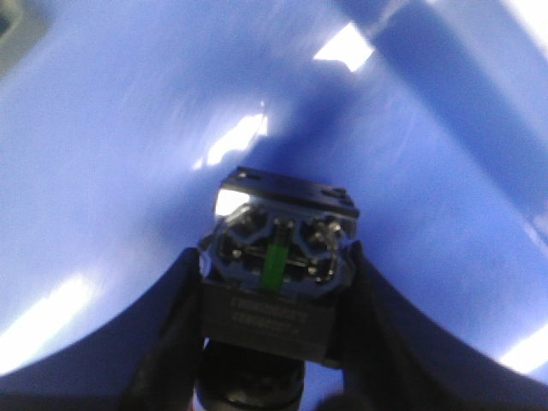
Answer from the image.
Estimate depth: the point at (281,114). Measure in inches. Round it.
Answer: roughly 5 inches
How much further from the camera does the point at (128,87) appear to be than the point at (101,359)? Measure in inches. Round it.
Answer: roughly 3 inches
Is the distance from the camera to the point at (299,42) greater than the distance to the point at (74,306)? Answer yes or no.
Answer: no
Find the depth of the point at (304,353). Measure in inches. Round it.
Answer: roughly 4 inches
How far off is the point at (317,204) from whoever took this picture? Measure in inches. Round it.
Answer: roughly 4 inches
